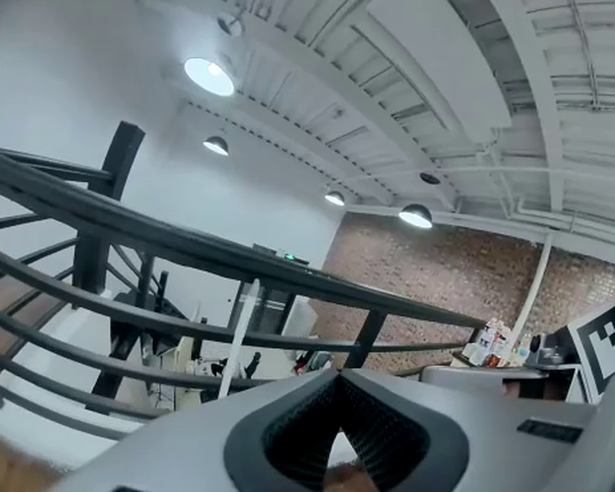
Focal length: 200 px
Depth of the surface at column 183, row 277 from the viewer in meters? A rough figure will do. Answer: 5.4
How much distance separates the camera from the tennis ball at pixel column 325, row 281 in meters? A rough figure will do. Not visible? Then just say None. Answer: None
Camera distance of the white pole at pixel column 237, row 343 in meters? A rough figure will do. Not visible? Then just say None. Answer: 0.5
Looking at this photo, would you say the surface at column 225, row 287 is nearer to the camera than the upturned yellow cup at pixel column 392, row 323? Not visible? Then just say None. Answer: None
